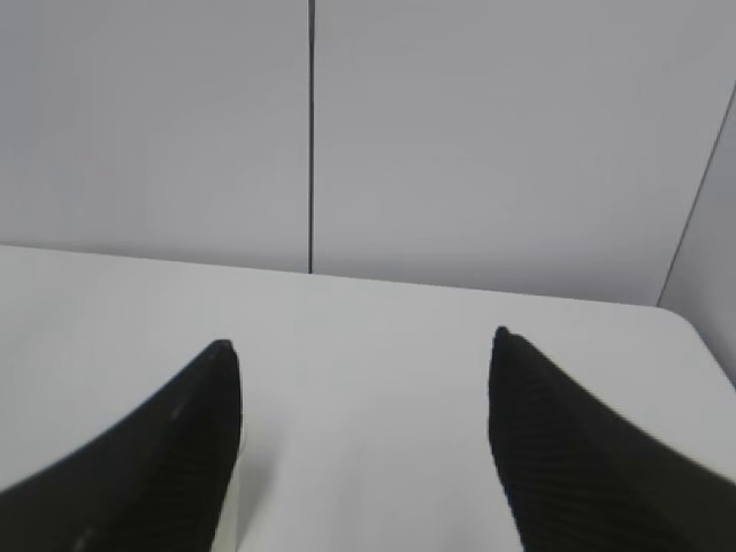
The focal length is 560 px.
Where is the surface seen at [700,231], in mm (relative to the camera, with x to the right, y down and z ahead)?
(320, -23, 551)

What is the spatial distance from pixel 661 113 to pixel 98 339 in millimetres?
533

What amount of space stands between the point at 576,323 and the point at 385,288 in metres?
0.18

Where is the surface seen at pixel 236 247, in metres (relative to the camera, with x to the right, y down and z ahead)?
(-0.141, -0.008, 0.594)

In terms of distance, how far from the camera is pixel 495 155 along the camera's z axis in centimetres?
53.4

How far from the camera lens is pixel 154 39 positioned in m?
0.49

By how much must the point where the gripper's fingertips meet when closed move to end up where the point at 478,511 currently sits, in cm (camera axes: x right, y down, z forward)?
(7.0, 13.7, 23.9)

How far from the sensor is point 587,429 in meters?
0.08

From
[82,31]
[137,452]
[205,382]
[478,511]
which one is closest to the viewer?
[137,452]

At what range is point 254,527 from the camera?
1.131 ft

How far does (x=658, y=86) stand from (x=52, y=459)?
559mm

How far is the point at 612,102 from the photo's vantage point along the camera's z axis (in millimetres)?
508

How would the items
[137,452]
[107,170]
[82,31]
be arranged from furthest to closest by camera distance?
[107,170]
[82,31]
[137,452]

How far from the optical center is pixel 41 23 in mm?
490

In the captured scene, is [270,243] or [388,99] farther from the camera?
[270,243]

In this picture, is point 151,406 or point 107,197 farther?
point 107,197

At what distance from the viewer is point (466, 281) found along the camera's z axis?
606mm

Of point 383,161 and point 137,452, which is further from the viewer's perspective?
point 383,161

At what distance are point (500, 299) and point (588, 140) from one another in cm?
17.0

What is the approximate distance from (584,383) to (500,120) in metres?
0.24

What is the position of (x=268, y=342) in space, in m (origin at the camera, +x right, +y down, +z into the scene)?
(-0.089, 0.076, 0.491)

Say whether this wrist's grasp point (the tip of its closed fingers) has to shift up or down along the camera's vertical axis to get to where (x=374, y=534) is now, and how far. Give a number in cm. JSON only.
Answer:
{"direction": "down", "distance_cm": 14.3}

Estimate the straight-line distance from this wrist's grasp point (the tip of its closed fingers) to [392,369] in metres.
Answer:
0.35

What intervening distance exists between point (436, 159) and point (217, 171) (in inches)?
8.35

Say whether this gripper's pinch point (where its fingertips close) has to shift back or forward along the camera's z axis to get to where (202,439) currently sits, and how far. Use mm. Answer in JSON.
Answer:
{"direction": "back", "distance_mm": 27}

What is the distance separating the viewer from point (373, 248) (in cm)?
58.6

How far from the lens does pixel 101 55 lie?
19.76 inches
